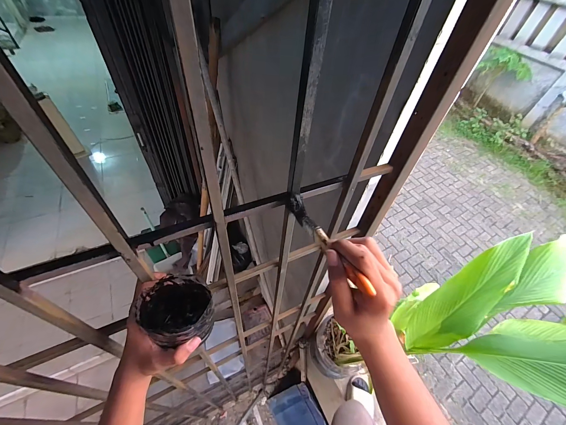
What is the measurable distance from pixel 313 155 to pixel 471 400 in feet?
7.837

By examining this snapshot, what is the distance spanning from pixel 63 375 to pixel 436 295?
7.187ft

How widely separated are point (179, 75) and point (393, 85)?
1529 mm

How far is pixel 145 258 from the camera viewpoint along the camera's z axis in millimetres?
2054

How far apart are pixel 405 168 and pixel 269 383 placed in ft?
6.422

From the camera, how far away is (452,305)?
2.020 ft

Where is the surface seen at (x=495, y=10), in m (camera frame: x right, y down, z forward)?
(0.239, -0.227, 0.274)

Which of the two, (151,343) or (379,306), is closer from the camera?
(379,306)

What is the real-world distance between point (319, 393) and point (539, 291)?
1.266 meters

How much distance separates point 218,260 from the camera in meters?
1.941

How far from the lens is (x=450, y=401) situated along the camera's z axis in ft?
6.217

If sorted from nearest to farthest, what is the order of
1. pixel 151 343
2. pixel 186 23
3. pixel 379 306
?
pixel 186 23 → pixel 379 306 → pixel 151 343

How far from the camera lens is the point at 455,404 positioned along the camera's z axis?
188.2 cm

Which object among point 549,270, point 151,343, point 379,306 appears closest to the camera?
point 379,306

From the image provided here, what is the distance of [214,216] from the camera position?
0.316m

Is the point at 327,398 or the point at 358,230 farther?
the point at 327,398

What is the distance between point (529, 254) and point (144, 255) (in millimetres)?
2365

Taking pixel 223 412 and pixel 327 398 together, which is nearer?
pixel 327 398

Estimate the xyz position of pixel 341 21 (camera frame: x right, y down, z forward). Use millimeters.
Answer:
(132, -427, 546)

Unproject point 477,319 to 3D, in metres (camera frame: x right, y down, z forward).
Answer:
(0.474, 0.261, 0.594)

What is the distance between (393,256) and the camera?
2.582 metres

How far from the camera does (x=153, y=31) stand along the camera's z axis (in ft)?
4.082

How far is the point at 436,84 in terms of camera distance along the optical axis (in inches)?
13.67
